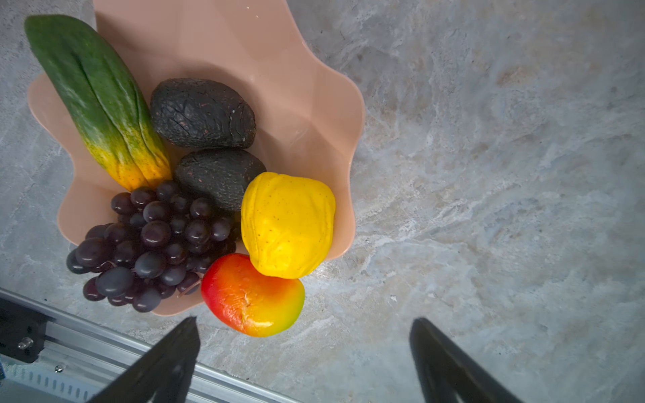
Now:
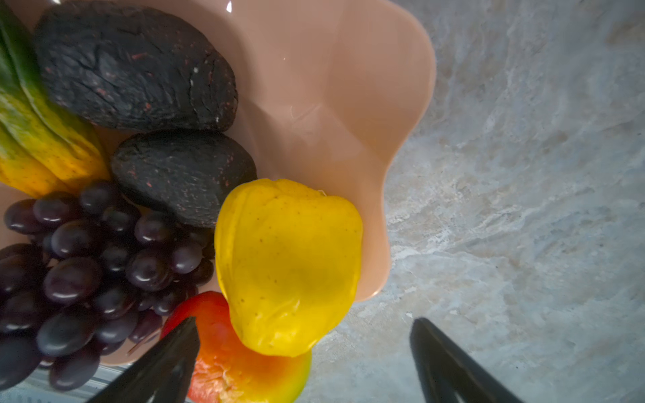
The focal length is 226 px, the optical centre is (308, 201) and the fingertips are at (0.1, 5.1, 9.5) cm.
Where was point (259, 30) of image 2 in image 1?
[269, 88]
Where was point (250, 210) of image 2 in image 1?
[264, 183]
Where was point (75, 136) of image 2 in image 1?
[158, 152]
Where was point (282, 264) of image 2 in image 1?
[281, 208]
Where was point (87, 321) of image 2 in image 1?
[161, 260]
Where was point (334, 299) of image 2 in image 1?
[313, 233]
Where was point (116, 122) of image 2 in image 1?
[186, 141]
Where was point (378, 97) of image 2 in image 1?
[339, 121]
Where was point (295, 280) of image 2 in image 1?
[289, 218]
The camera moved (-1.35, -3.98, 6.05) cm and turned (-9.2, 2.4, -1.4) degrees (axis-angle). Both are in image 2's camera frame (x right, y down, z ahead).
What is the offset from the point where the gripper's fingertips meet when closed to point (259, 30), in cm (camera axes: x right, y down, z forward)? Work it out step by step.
Match in image 1: (269, 88)
Lens distortion: small
Corrected for the turn = (269, 88) rotated by (9.2, -2.4, 1.4) degrees = (258, 36)
Parallax in y = 36 - 30 = 6 px, too small to triangulate
Depth by eye ≈ 12.2 cm
Right of the camera ≈ -2.6 cm
Down from the camera ≈ -8.6 cm
Offset = (right, down, depth) - fingertips = (-2.6, -8.6, 12.2) - (0.1, 5.1, 9.5) = (-2.7, -13.7, 2.7) cm
Between the fingers? no
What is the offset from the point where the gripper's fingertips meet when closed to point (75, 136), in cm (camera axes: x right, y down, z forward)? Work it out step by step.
Match in image 1: (158, 152)
Lens distortion: small
Corrected for the turn = (158, 152) rotated by (9.2, -2.4, 1.4) degrees = (137, 106)
Parallax in x = 137 - 75 = 62 px
Pixels from centre = 137 - 308 = -171 px
Depth = (focal length × move right - pixels from centre × move ahead) / parallax = (226 × (-1.35) - (-171) × 6.05) / 62 = (-305.1 - (-1034.55)) / 62 = 729.45 / 62 = 11.8 cm
Right of the camera ≈ -12.2 cm
Down from the camera ≈ -3.2 cm
Offset = (right, down, depth) - fingertips = (-12.2, -3.2, 11.8) - (0.1, 5.1, 9.5) = (-12.3, -8.3, 2.3) cm
Between the fingers? no
